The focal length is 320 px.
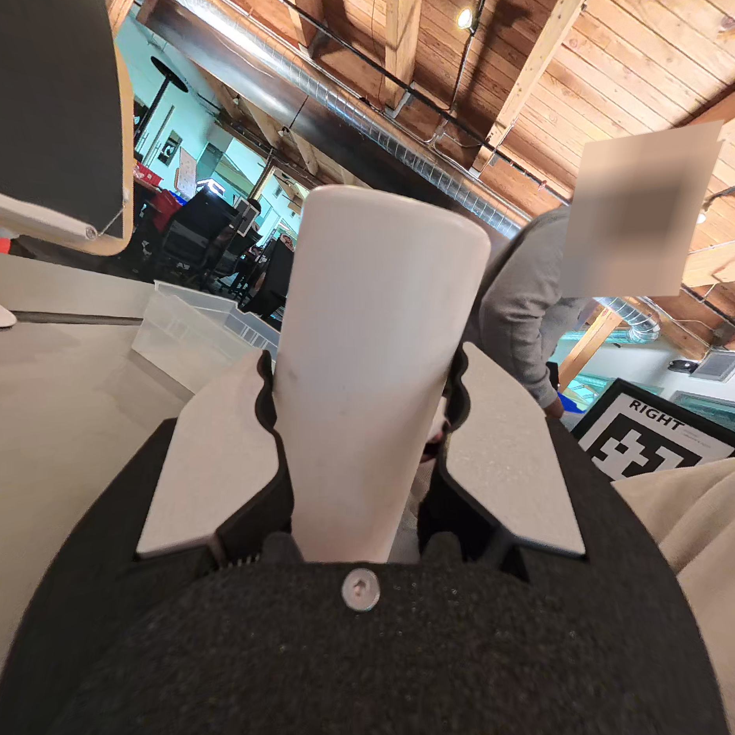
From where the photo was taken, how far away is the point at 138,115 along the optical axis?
16.192 ft

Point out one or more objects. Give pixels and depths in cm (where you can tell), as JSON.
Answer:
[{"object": "black-and-white marker plate", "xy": [648, 437], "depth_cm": 67.4}, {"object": "clear plastic bin", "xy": [185, 328]}, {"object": "tall white tumbler", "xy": [376, 320], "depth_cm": 9.7}]

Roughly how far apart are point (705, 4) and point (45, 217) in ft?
10.863

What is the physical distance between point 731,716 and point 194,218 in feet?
10.873

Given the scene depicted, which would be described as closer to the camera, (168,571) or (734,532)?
(168,571)

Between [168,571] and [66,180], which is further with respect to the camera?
[66,180]

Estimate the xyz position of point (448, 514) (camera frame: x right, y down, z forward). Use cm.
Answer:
(1.9, 3.3, 7.2)

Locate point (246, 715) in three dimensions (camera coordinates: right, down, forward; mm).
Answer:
(-14, 42, 37)

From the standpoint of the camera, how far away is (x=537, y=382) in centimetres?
64.5

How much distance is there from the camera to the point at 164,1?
4139mm

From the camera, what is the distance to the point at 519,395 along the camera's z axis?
0.096 metres

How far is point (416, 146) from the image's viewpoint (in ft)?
11.654

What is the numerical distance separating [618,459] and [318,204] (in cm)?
86.7

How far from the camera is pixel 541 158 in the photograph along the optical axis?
3.498 m

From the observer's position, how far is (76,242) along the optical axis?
0.317m

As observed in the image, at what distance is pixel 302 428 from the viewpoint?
4.43 inches

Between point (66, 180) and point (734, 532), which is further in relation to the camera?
point (734, 532)

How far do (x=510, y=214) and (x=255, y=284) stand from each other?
11.448ft
